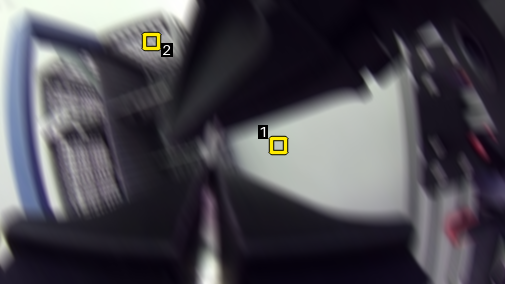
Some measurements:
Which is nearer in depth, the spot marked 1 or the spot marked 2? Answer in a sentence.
In the depth comparison of the spot marked 1 and the spot marked 2, the closer one is the spot marked 2.
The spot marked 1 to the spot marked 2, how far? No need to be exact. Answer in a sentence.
Taking depth into account, the spot marked 1 and the spot marked 2 are 0.17 m apart.
